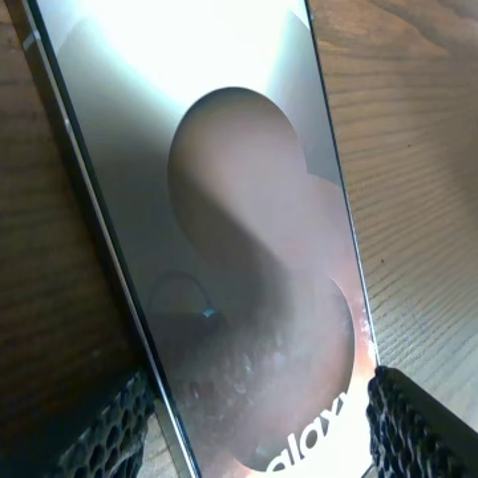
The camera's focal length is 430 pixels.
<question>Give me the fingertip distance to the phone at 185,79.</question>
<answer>2.8 in</answer>
